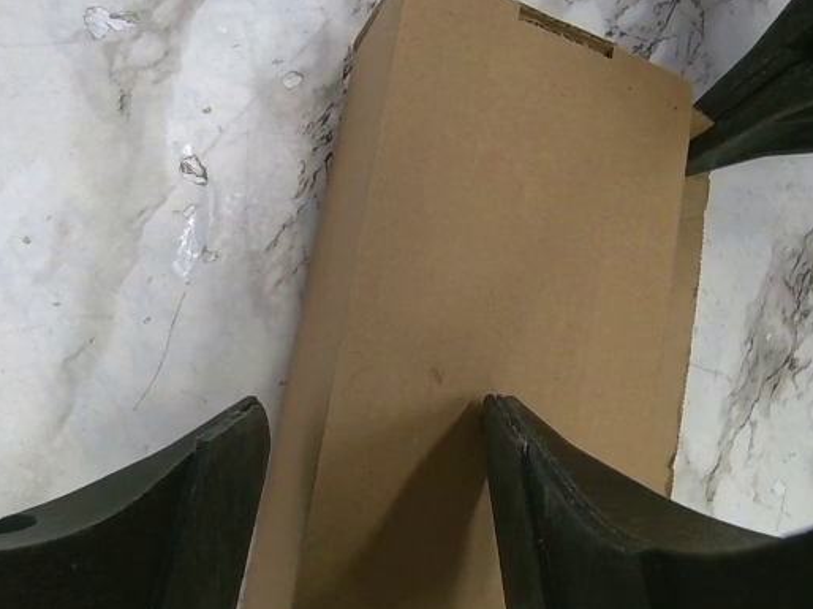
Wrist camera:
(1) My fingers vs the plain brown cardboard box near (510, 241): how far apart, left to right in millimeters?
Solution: Approximately 34 mm to the right.
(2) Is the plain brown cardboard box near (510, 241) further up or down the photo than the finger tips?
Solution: In the photo, the plain brown cardboard box near (510, 241) appears further up.
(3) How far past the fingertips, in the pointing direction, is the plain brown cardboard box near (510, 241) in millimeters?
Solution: 34 mm ahead.
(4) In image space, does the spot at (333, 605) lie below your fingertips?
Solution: Yes.
